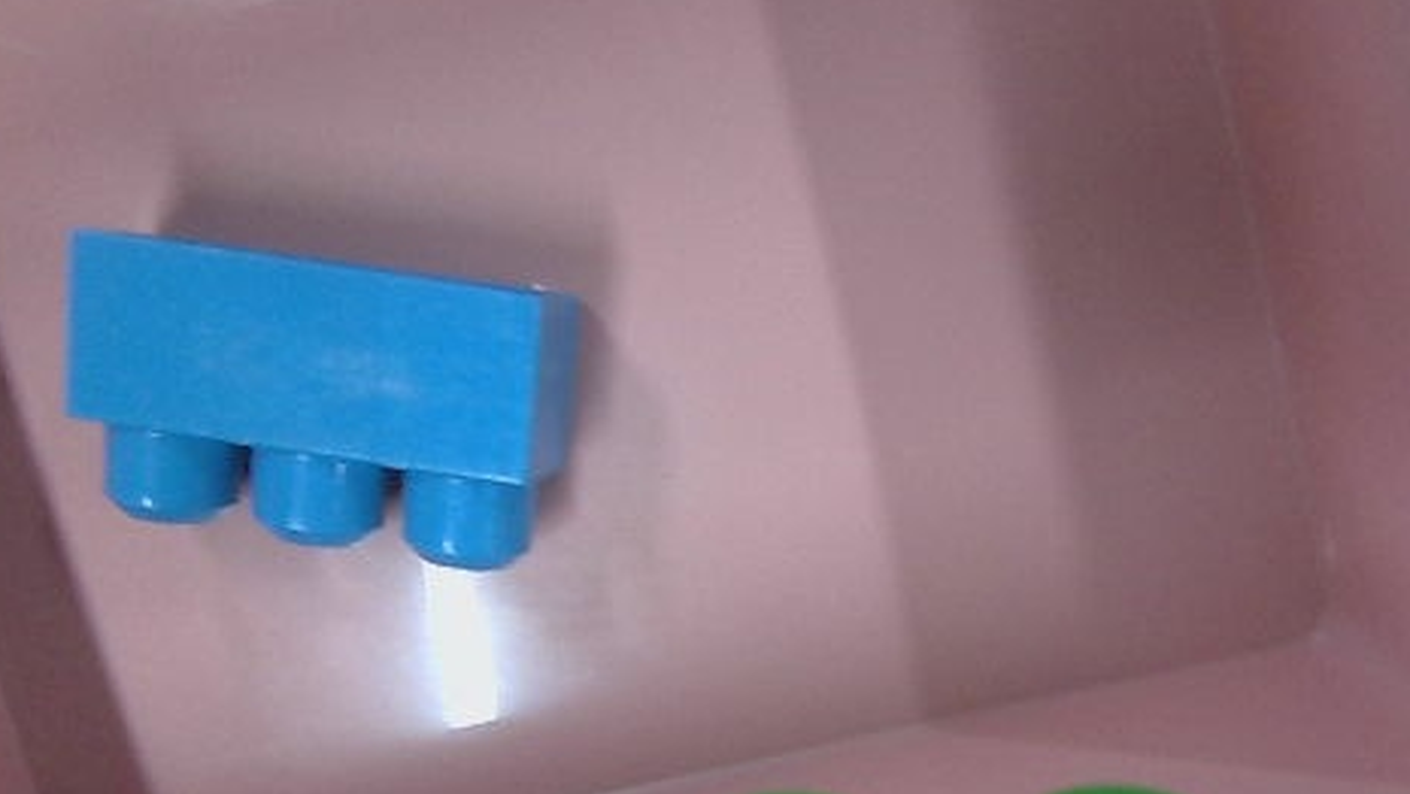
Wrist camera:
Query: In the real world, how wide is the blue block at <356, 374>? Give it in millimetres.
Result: 54 mm
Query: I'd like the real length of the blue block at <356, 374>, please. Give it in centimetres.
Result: 9.5 cm
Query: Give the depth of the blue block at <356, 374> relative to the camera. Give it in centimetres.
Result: 26.9 cm
